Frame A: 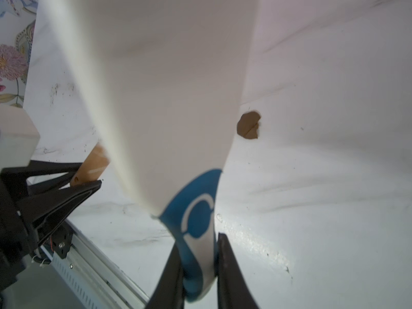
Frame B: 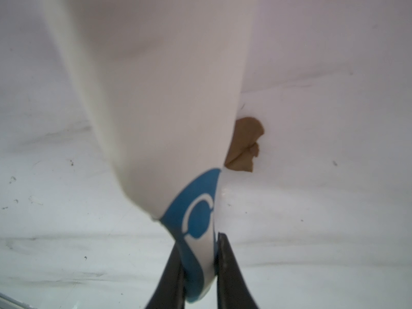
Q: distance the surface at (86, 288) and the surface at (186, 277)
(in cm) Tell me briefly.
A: About 19.4 cm apart.
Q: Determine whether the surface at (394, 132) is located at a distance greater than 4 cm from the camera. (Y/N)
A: Y.
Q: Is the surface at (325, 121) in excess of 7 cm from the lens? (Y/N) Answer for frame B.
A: Y.
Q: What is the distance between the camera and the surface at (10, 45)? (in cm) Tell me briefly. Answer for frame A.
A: 46.7 cm.
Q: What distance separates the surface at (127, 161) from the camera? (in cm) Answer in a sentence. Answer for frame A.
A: It's 4.3 cm away.
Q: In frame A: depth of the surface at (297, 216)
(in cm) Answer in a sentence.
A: That's 20.3 cm.
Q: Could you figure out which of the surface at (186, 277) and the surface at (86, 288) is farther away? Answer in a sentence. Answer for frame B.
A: The surface at (86, 288) sits farther back.
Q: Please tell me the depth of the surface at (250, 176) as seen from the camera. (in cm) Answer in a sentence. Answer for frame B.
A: Its depth is about 11.6 cm.
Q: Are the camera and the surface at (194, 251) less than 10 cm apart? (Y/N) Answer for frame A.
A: Y.
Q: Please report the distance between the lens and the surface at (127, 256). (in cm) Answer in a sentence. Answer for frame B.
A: It's roughly 16.0 cm from the lens.
